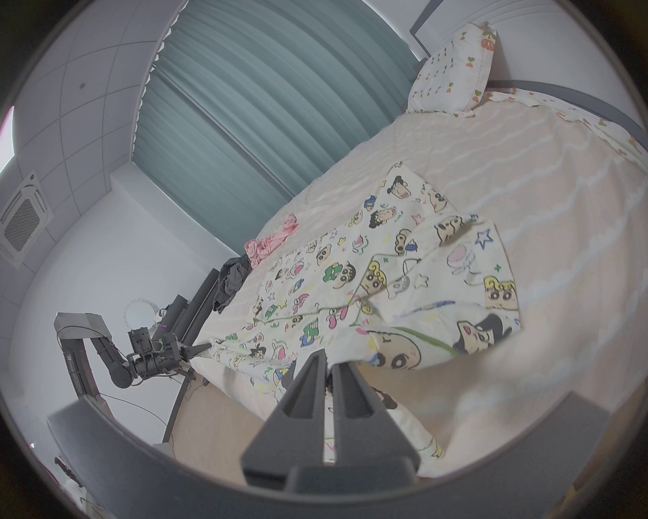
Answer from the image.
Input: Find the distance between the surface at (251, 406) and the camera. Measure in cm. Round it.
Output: around 28 cm
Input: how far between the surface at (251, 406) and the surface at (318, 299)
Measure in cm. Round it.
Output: around 27 cm
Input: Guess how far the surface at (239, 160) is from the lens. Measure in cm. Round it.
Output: around 160 cm
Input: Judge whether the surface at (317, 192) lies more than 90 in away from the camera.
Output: no
